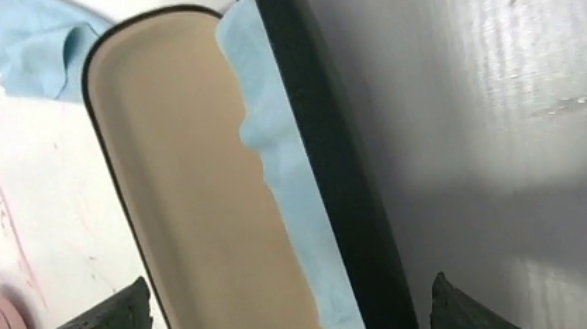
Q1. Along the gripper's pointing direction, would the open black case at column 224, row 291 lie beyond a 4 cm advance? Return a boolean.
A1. False

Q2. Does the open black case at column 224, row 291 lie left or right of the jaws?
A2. Left

